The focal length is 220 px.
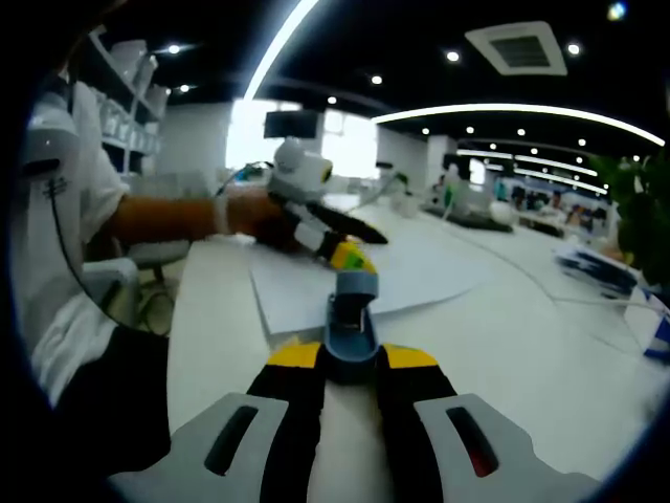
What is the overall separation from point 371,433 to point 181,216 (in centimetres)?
36.1

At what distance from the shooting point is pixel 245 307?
160mm

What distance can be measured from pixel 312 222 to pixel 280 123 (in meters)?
2.34

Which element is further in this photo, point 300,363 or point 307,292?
point 307,292

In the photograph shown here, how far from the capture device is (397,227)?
50.4cm

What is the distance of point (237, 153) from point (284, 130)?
8.085 feet

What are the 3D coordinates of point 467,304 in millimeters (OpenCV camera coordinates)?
(115, 58, 188)

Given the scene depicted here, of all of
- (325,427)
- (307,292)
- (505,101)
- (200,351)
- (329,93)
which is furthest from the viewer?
(329,93)

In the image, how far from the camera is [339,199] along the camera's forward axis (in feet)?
3.23

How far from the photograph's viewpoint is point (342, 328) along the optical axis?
0.12 m

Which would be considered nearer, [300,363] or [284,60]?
[300,363]

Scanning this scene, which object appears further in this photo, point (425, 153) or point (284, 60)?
point (425, 153)

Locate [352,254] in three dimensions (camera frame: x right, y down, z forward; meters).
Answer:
(0.004, 0.010, 0.233)

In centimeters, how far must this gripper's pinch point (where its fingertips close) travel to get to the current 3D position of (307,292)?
8.4

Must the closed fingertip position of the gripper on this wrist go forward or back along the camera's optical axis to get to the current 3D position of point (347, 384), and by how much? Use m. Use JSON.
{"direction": "back", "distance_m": 0.025}

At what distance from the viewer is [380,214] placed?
675 millimetres

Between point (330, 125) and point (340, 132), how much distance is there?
1.019ft

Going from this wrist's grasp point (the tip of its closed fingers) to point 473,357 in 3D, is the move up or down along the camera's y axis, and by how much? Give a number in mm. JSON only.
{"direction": "down", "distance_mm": 22}

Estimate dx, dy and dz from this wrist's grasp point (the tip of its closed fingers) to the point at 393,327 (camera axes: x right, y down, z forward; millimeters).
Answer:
(21, 6, 27)

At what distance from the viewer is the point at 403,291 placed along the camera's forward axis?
0.688 feet

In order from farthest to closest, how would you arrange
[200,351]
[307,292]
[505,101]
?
[505,101], [307,292], [200,351]

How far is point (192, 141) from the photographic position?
3327 millimetres

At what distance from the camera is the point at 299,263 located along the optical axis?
0.26m

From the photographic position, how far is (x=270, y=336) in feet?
0.43

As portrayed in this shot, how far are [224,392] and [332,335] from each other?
0.227ft

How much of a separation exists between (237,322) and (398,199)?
65.6cm

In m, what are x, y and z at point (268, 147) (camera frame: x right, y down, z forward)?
(-1.690, -2.038, 4.155)
